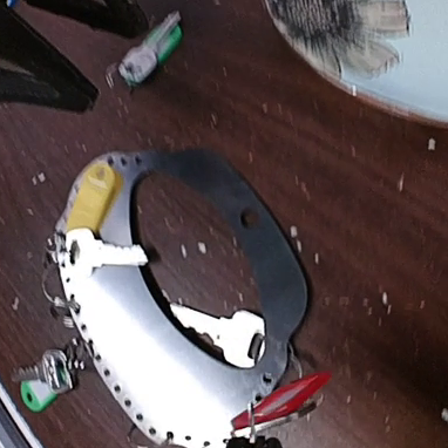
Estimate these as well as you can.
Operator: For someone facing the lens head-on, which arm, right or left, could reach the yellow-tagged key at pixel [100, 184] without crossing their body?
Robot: Right.
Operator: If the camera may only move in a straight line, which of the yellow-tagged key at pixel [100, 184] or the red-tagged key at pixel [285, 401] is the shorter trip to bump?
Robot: The red-tagged key.
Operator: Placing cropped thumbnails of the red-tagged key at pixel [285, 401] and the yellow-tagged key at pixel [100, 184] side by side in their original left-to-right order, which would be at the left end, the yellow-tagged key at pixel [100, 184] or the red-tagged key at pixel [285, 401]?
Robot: The yellow-tagged key.
